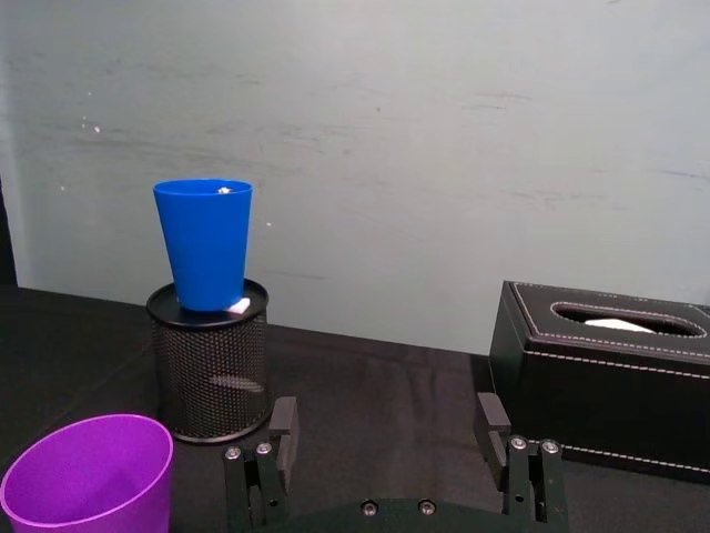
Next: overall length of the blue cup at (203, 244).
Answer:
95 millimeters.
The blue cup at (203, 244) width?
Answer:
52 millimeters.
Say the depth of the blue cup at (203, 244).
Answer:
272 millimeters.
What distance separates the black tissue box at (604, 372) from the purple cup at (90, 483)?
Answer:
310 millimeters.
